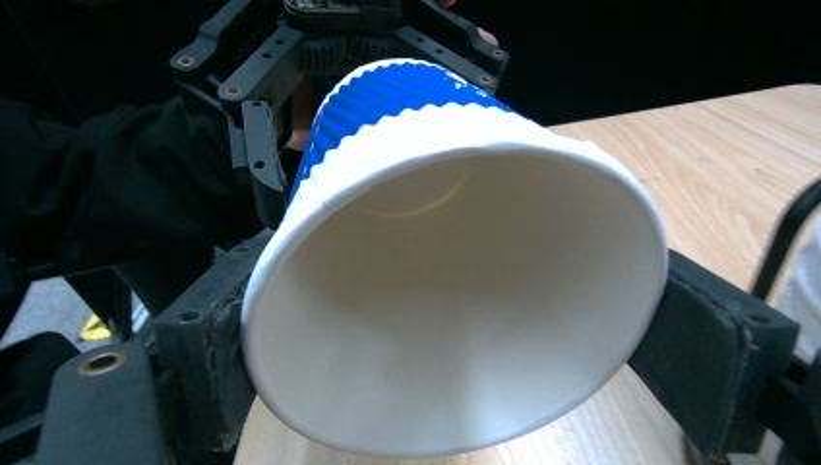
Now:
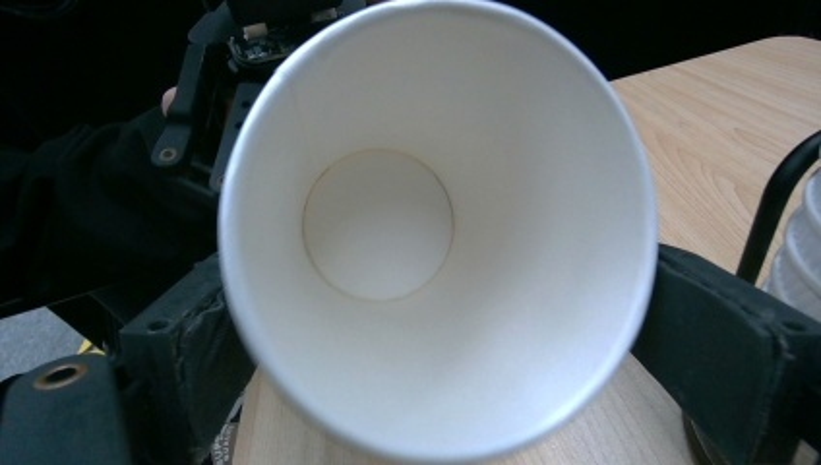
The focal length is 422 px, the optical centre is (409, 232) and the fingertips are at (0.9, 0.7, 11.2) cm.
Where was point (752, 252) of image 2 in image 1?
[759, 283]
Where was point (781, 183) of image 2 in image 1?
[794, 216]
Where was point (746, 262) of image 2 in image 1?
[754, 290]
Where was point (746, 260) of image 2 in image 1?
[755, 288]
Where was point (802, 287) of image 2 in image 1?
[807, 314]
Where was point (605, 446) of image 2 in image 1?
[604, 458]
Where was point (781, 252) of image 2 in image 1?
[791, 283]
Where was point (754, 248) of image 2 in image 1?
[761, 279]
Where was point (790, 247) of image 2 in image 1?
[800, 277]
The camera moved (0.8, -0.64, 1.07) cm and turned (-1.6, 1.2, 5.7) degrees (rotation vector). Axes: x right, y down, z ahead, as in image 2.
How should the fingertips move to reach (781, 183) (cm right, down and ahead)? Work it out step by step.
Same point in image 1: (794, 216)
Lens distortion: small
With the camera's turn undone = (794, 216) rotated by (1.6, -1.2, -5.7) degrees = (775, 167)
Parallax in y = 167 - 183 = -16 px
Pixels from centre = 167 - 232 = -65 px
Depth = (focal length * move down - pixels from centre * move ahead) / parallax = (422 * (-0.64) - (-65) * 1.07) / (-16) = (-270.08 - (-69.55)) / (-16) = -200.53 / (-16) = 12.5 cm
Right of the camera = (x - centre x) * depth / focal length = (781 - 409) * 12.5 / 422 = 11.0 cm
Down from the camera = (y - centre y) * depth / focal length = (183 - 232) * 12.5 / 422 = -1.5 cm
From the fingertips = (right, down, depth) - fingertips = (11.0, -1.5, 12.5) - (0.9, 0.7, 11.2) = (10.1, -2.2, 1.3) cm
Between the fingers? no
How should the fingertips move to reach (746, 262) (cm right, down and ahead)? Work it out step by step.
Same point in image 1: (754, 290)
Lens distortion: small
With the camera's turn undone = (754, 290) rotated by (1.6, -1.2, -5.7) degrees = (742, 244)
Parallax in y = 244 - 262 = -18 px
Pixels from centre = 244 - 232 = 12 px
Depth = (focal length * move down - pixels from centre * move ahead) / parallax = (422 * (-0.64) - 12 * 1.07) / (-18) = (-270.08 - 12.84) / (-18) = -282.92 / (-18) = 15.7 cm
Right of the camera: about 12.7 cm
Down from the camera: about 1.1 cm
From the fingertips = (right, down, depth) - fingertips = (12.7, 1.1, 15.7) - (0.9, 0.7, 11.2) = (11.8, 0.4, 4.5) cm
Between the fingers? no
